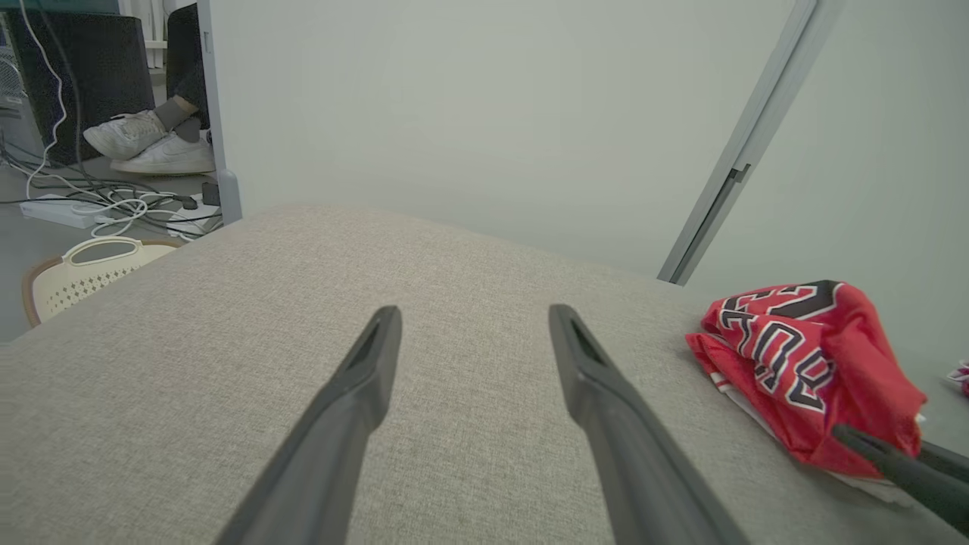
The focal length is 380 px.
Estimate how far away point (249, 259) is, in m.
0.331
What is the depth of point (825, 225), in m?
0.673
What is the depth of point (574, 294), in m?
0.378
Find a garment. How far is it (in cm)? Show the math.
Pixel: (802, 364)
Edge pixels: (771, 435), (878, 315)
Size in the image = sqrt((878 - 771)^2 + (435 - 315)^2) = 161 px
Physical size ≈ 11.0 cm
Distance = focal length * physical size / size in the image = 380 * 11.0 / 161 = 26.0 cm
